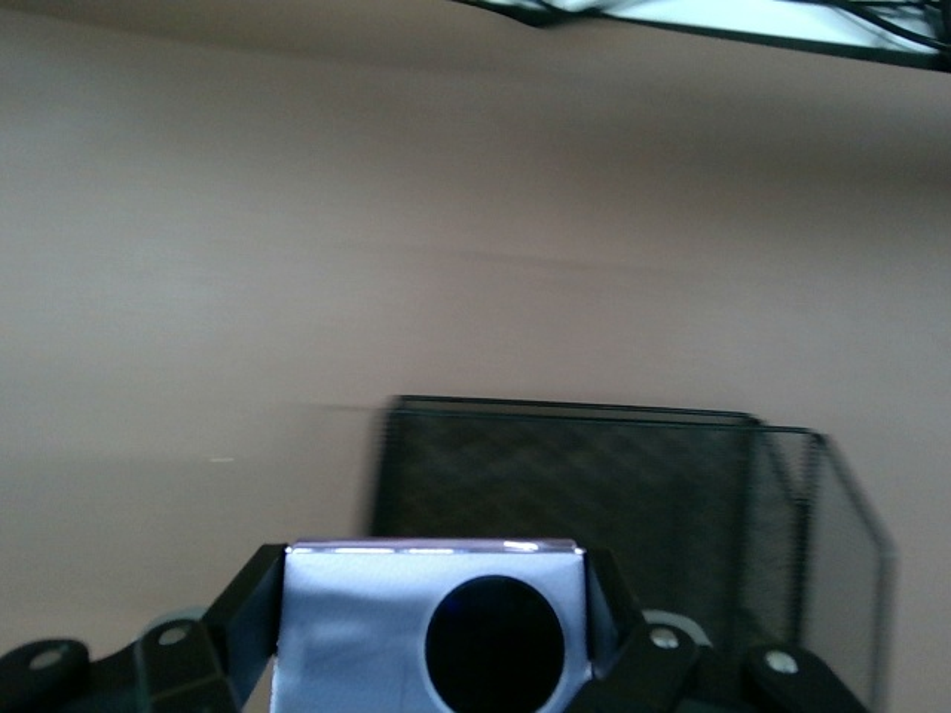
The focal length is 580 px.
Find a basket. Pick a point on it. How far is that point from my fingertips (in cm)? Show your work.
Where the fingertips would meet: at (441, 568), depth ≈ 16.4 cm
Basket: at (595, 490), depth ≈ 38.2 cm
Ahead = object depth - fingertip depth = 38.2 - 16.4 = 21.8 cm
Right of the fingertips ≈ 8.8 cm
Down from the fingertips ≈ 2.8 cm
Total distance = sqrt(ahead^2 + right^2 + down^2) = sqrt(21.8^2 + 8.8^2 + 2.8^2) = 23.7 cm
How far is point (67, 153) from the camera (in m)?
0.346
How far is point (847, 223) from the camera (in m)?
0.395
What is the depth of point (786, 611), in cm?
35.6
